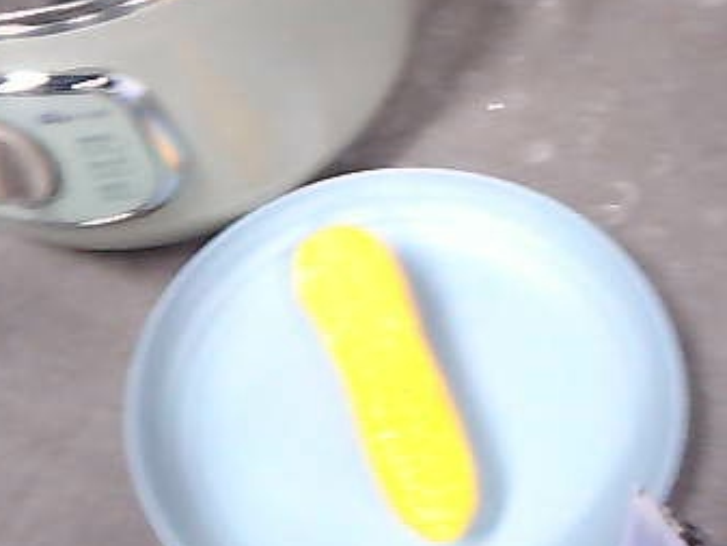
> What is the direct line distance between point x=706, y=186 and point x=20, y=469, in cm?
Estimated: 30.3 cm.
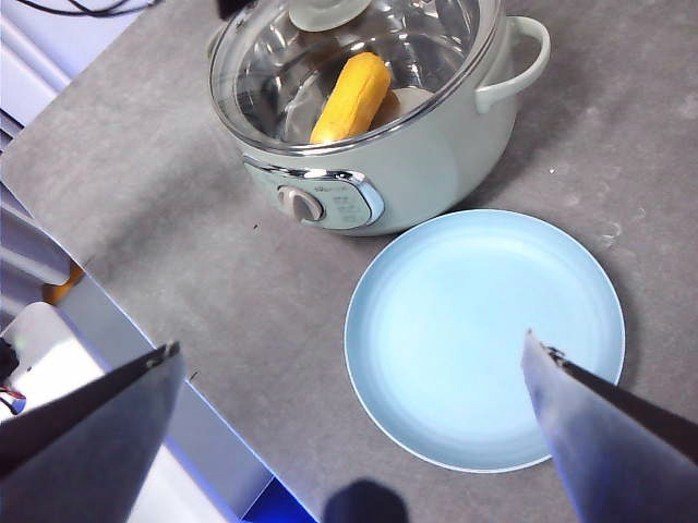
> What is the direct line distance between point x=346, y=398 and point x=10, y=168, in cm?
Estimated: 62.1 cm.
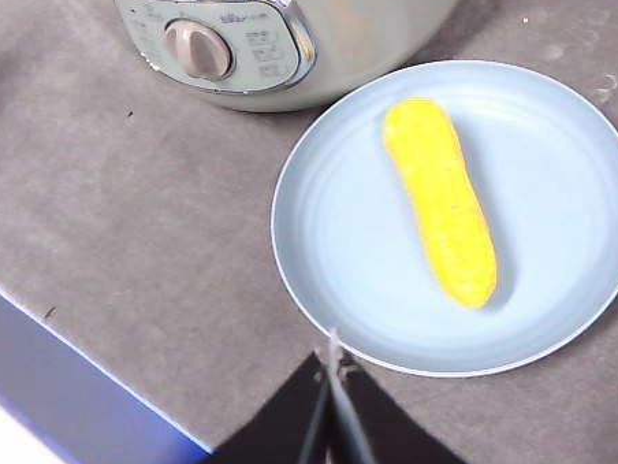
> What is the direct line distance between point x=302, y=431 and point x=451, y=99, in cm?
Estimated: 32.9 cm.
